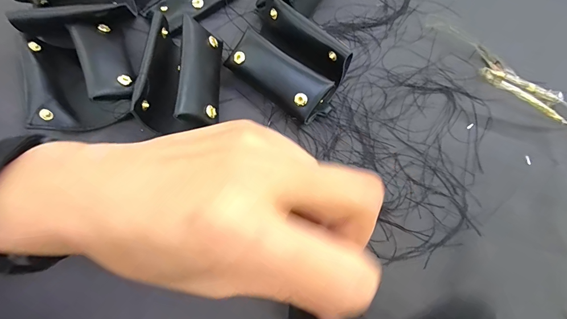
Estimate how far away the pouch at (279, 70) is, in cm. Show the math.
Edges: (235, 47), (321, 104)
Actual span ≈ 8.4 cm
Span in pixels = sqrt((321 - 235)^2 + (104 - 47)^2) = 103 px
Focal length ≈ 320 px
Distance from the camera = focal length * actual span / span in pixels = 320 * 8.4 / 103 = 26.1 cm
